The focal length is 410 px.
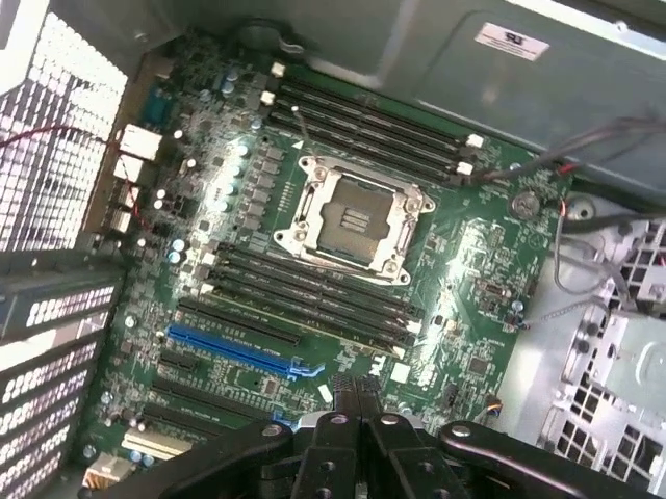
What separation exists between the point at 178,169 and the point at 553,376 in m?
0.33

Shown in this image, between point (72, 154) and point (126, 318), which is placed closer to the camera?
point (72, 154)

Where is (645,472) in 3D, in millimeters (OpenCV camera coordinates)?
(191, 133, 247)

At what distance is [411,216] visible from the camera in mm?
295

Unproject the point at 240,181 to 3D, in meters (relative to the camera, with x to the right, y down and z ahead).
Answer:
(-0.065, -0.052, 0.292)

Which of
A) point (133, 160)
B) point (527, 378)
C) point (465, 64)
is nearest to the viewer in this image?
point (465, 64)

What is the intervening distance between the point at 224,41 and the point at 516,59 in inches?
7.75

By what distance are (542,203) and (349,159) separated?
0.484 ft

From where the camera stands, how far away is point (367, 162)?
296 mm

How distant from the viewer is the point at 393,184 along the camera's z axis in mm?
296

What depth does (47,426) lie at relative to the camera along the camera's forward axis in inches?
9.97

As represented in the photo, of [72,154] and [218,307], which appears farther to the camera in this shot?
[218,307]

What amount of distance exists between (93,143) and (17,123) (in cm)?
6.3

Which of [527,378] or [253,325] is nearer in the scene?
[253,325]

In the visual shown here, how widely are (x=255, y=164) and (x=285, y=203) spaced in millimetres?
35

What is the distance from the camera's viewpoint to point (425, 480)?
75 mm

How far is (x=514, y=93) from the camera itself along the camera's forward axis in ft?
0.77

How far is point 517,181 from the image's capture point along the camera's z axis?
30.1 cm

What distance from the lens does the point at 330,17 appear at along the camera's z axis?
22.8 centimetres

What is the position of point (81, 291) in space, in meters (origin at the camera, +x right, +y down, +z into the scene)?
(-0.148, 0.022, 0.240)

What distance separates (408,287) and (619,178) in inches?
6.90

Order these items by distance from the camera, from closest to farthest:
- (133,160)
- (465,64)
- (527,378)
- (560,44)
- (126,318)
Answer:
1. (560,44)
2. (465,64)
3. (133,160)
4. (126,318)
5. (527,378)

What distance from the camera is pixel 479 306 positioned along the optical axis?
0.995 feet
